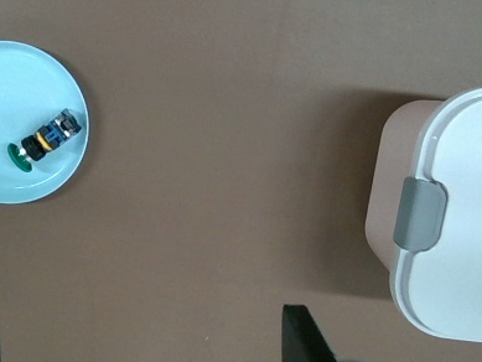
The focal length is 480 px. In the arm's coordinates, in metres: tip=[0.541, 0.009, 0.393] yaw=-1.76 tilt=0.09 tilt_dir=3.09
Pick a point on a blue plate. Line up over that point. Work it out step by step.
Blue plate: pixel (0, 89)
Spot straight below the gripper: (160, 127)
Gap right in the image ≈ -0.181 m
Gap up in the image ≈ 0.048 m
Image right, in the arm's axes = (cos(yaw), sin(yaw)) = (cos(-1.76), sin(-1.76)) = (-0.188, -0.982)
Image up, in the arm's axes = (-sin(yaw), cos(yaw)) = (0.982, -0.188)
Move = gap right · image right + gap up · image up = -0.181 · (-0.188, -0.982) + 0.048 · (0.982, -0.188) = (0.081, 0.169) m
Target = tip + move = (0.541, 0.009) + (0.081, 0.169) = (0.622, 0.178) m
Distance to move = √(0.081² + 0.169²) = 0.187 m
Lined up to begin with (within 0.02 m)? 0.187 ≥ 0.02, so no
